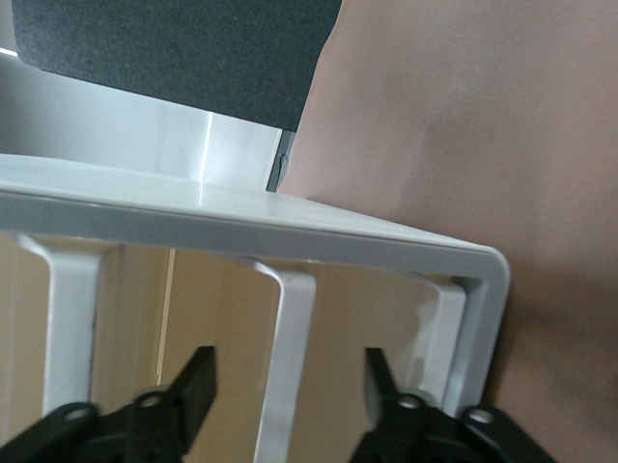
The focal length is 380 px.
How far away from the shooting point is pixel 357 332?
0.719 ft

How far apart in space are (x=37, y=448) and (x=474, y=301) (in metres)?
0.148

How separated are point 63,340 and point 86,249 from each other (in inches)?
1.09

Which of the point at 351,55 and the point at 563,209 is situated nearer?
the point at 563,209

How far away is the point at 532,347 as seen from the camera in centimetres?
14.5

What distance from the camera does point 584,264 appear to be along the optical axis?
131mm

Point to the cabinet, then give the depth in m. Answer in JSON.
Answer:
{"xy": [241, 227], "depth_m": 0.113}

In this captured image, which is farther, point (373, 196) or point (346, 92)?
point (346, 92)

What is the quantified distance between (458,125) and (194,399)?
189 mm

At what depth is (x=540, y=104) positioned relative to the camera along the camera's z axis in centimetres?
16.0

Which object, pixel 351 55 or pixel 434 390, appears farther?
pixel 351 55

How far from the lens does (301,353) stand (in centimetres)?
13.7

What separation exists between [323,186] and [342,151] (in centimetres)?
4.9

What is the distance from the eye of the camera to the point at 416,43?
10.58 inches

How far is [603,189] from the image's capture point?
0.130m

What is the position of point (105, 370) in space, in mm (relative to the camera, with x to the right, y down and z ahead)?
(-72, 47, 129)

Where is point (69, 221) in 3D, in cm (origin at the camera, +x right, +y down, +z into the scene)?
(-6.7, -0.4, 10.2)

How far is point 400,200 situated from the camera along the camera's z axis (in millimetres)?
255
